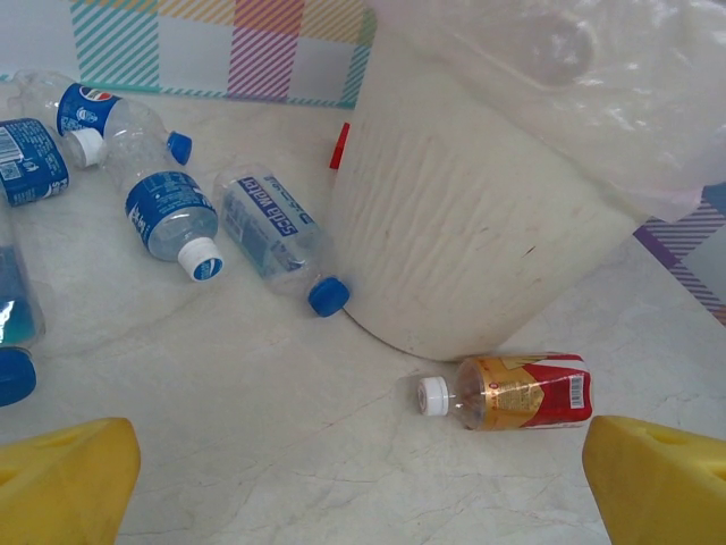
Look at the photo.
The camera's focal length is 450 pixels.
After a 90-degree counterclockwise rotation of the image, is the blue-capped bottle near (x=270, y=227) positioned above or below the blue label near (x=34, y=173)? above
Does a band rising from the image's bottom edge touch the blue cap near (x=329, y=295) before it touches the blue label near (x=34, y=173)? yes
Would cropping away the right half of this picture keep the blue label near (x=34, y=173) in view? yes
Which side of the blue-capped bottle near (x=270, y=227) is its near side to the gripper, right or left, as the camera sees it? right
